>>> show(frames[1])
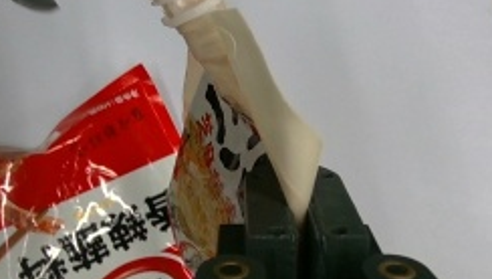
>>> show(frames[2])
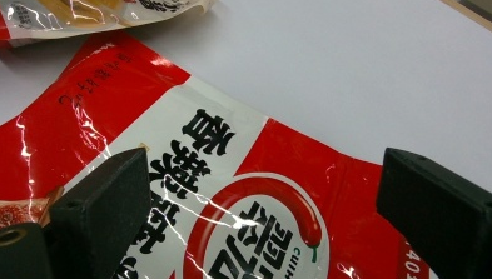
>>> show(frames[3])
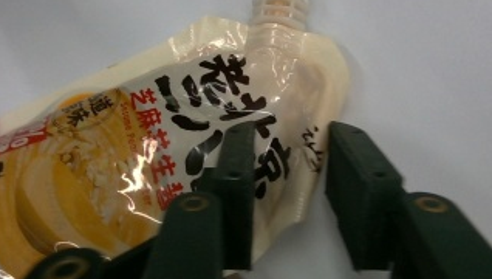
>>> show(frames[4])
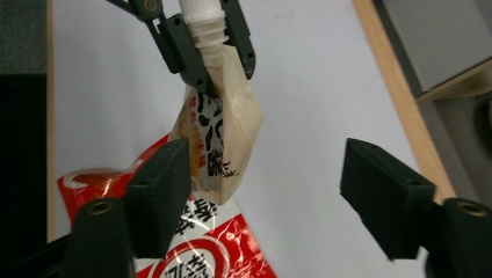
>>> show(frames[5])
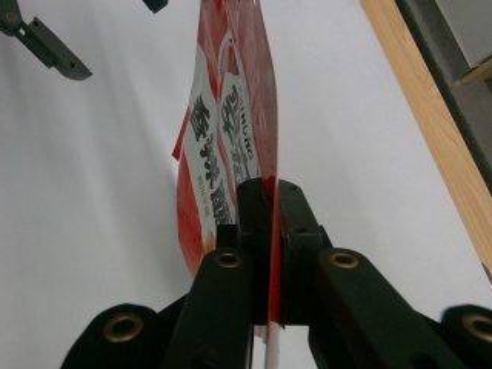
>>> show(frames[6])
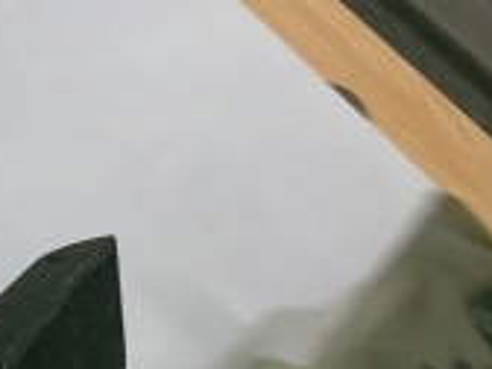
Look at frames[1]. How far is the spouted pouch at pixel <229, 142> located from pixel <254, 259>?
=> roughly 2.0 inches
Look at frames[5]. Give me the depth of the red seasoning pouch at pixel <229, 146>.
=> Close to 5.7 inches.
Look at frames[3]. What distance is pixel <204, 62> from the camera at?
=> Somewhere near 4.2 inches.
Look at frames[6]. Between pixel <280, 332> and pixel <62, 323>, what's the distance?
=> Best guess: 9.6 inches.
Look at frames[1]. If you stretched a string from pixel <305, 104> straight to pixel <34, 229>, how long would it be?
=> Around 8.6 inches, point to point.
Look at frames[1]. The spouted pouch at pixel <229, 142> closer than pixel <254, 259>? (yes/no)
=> No
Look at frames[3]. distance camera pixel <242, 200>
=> Its depth is about 2.9 inches.
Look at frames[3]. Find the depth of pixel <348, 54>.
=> I'd estimate 5.0 inches.
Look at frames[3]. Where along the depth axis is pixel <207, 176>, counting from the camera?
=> Close to 3.4 inches.
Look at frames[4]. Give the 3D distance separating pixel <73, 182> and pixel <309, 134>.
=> They're about 11.3 inches apart.
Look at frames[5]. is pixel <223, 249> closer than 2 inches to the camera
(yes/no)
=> No
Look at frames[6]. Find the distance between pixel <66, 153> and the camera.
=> Close to 13.2 inches.
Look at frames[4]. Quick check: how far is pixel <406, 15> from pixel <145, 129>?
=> Just about 63.5 inches.
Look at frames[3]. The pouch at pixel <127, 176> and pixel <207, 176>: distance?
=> The distance is about 1.2 inches.
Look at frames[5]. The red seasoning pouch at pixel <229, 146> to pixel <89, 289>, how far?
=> That's roughly 8.0 inches.
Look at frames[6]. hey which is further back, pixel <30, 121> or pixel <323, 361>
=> Pixel <30, 121>, by depth.
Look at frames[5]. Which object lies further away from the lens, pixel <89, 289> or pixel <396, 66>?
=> That's pixel <396, 66>.
